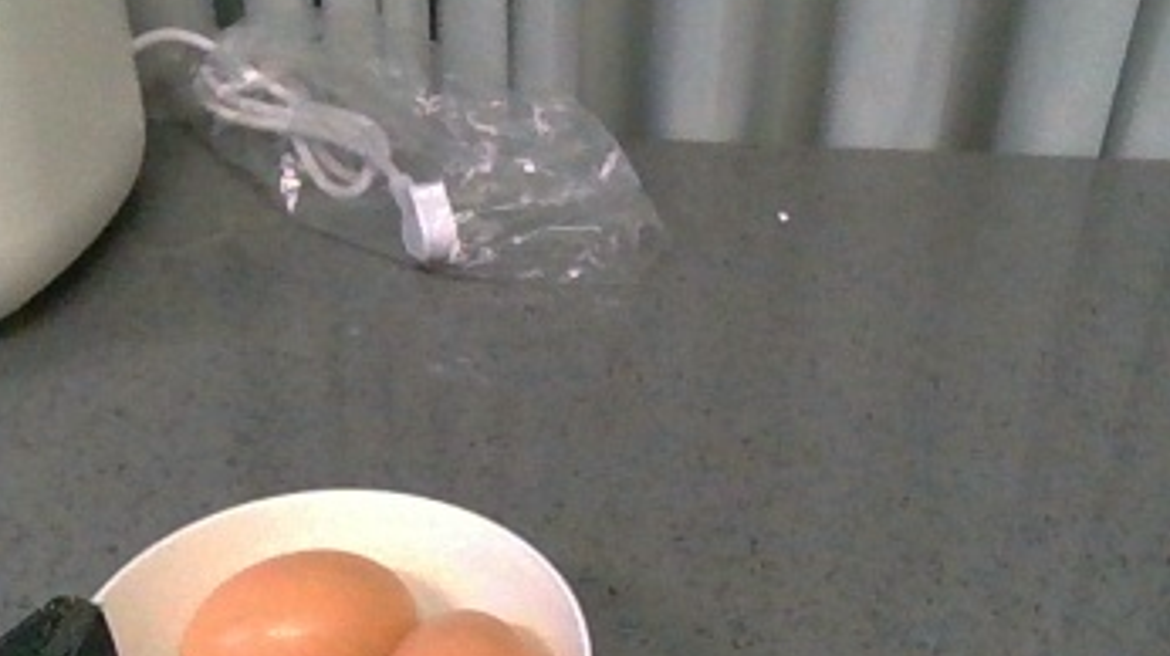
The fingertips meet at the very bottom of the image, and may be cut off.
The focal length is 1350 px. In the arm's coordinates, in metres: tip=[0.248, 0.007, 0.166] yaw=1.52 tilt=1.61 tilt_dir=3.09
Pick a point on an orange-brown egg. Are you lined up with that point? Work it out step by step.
Orange-brown egg: at (295, 637)
Where the gripper would land if lowered vertically: below the image
Gap right in the image ≈ -0.066 m
Gap up in the image ≈ 0.172 m
Image right, in the arm's axes = (cos(yaw), sin(yaw)) = (cos(1.52), sin(1.52)) = (0.051, 0.999)
Image up, in the arm's axes = (-sin(yaw), cos(yaw)) = (-0.999, 0.051)
Move = gap right × image right + gap up × image up = -0.066 × (0.051, 0.999) + 0.172 × (-0.999, 0.051) = (-0.175, -0.057) m
New position = tip + move = (0.248, 0.007) + (-0.175, -0.057) = (0.073, -0.050) m
Distance to move = √((-0.175)² + (-0.057)²) = 0.184 m
Lined up (within 0.02 m)? 0.184 ≥ 0.02, so no
